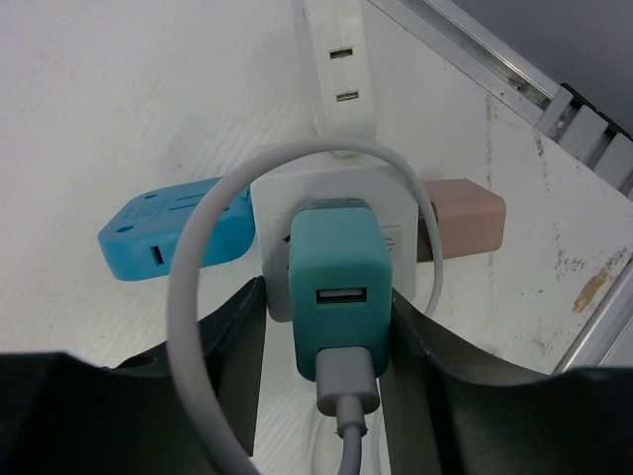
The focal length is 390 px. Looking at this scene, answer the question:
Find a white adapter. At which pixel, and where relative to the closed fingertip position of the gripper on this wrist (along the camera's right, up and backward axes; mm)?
(336, 60), offset (5, 76, 27)

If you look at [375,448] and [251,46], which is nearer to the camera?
[251,46]

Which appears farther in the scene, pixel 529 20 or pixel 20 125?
pixel 529 20

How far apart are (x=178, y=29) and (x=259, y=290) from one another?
0.501 ft

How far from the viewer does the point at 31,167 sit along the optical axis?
198 mm

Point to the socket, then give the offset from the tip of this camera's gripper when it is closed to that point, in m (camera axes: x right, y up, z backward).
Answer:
(316, 188), offset (-0.001, 0.036, 0.018)

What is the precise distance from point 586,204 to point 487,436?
22.7 centimetres

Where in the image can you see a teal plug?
(336, 257)

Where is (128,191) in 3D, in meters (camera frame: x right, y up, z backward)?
(-0.103, 0.027, -0.203)

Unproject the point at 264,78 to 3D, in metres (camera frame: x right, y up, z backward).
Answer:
(-0.032, 0.087, -0.205)

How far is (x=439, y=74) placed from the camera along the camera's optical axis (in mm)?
213

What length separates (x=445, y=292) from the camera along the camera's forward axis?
0.224 metres

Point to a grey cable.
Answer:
(188, 297)

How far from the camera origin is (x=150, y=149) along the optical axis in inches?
7.99

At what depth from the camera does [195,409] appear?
6.9cm

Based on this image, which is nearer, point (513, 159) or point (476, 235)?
point (476, 235)

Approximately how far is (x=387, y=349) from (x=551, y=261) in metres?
0.168

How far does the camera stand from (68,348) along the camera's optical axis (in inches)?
8.15

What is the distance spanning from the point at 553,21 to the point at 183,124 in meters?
0.211

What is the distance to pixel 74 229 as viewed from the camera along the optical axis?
203 mm

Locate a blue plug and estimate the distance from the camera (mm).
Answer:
(148, 232), 138 mm

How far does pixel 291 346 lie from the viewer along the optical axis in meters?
0.218
